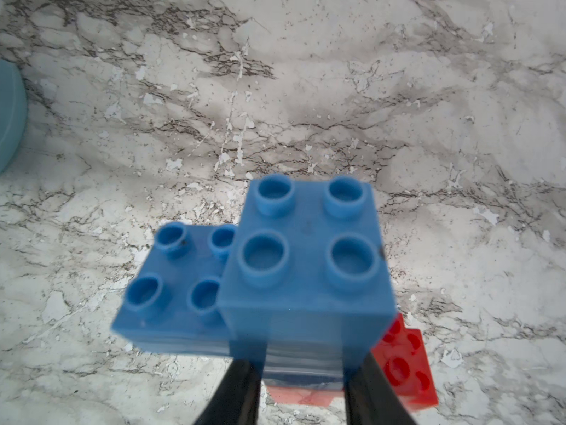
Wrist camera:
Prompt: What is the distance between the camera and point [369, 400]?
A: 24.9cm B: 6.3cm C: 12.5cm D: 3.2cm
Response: B

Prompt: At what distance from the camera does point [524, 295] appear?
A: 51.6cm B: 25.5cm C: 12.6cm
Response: B

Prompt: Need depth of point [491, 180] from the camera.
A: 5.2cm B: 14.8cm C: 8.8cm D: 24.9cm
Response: D

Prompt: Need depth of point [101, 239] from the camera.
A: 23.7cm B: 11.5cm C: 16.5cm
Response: A

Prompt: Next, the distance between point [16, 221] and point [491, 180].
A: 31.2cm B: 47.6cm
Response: B

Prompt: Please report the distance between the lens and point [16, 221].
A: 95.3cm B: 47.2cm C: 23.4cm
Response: C

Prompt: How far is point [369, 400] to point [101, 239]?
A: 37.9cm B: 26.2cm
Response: B

